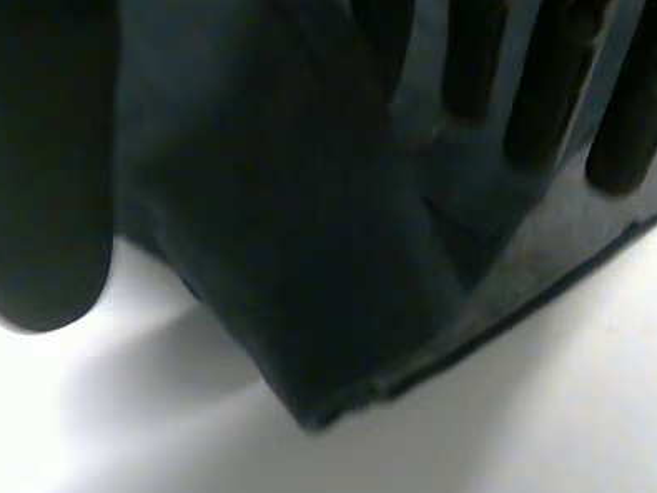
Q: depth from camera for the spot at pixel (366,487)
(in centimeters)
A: 14.6 cm.
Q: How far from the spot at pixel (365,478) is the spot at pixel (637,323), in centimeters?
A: 10.3 cm.
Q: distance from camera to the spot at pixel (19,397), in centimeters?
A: 14.6 cm.
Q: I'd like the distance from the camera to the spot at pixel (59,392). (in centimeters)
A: 14.8 cm.
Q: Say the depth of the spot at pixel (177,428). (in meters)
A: 0.146 m.
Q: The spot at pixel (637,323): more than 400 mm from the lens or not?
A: Nope.
